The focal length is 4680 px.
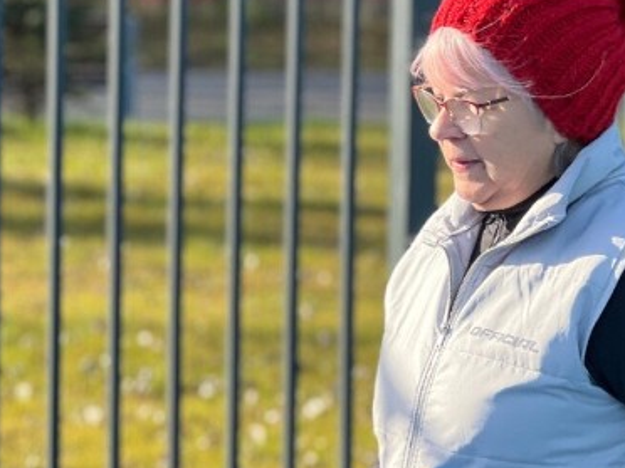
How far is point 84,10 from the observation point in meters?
37.1

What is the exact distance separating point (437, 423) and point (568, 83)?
1.47 ft

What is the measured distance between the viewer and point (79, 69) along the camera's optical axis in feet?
140

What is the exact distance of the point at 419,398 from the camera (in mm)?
5756

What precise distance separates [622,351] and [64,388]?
500 inches

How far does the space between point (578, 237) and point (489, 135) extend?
0.55 ft

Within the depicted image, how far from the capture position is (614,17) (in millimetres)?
5671

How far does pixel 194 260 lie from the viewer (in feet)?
82.4

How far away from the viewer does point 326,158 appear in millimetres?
36798

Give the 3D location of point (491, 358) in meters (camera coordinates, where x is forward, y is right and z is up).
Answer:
(5.59, 0.21, -0.15)

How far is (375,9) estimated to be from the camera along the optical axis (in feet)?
235

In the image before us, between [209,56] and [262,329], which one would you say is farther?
[209,56]

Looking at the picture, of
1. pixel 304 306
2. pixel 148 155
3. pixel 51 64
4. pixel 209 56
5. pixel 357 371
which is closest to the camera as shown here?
pixel 51 64

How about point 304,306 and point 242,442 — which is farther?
point 304,306

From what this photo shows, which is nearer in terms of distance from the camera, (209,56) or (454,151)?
(454,151)

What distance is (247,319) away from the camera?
72.3 feet

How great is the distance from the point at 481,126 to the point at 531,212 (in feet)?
0.39

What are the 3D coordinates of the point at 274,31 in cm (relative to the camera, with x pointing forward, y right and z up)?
(6719, -54, 292)

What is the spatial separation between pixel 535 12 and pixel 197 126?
117 ft

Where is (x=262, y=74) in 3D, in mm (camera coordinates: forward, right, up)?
(59870, -634, 2042)

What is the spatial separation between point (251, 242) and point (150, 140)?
421 inches

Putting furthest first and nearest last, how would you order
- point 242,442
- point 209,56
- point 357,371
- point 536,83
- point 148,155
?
point 209,56
point 148,155
point 357,371
point 242,442
point 536,83

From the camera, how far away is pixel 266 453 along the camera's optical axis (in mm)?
16246
